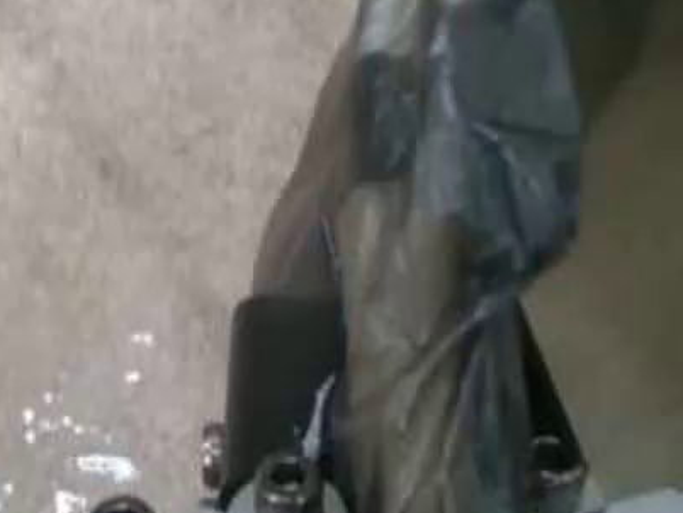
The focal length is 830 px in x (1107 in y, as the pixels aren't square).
Q1. Which is more close to camera, point 189,90 or point 50,359?
A1. Point 50,359.

Q2. what depth is point 196,265 at
A2. 35.7 cm.

Q3. How far does the camera sit from point 92,442?
A3. 32.0 cm.

Q4. Checking: how far is point 28,14 from my camera right now?
A4. 37.6 cm.

Q5. Can you measure point 50,359 to point 189,90?
A5. 11.3 cm.

Q6. From this vantage point, how far off is point 191,381?
A6. 34.3 cm.

Q7. Judging from the image, how far is point 89,95 from point 196,265?
A7. 7.9 cm.

Q8. what is distance of point 89,95 to the camera
A8. 37.1 cm.

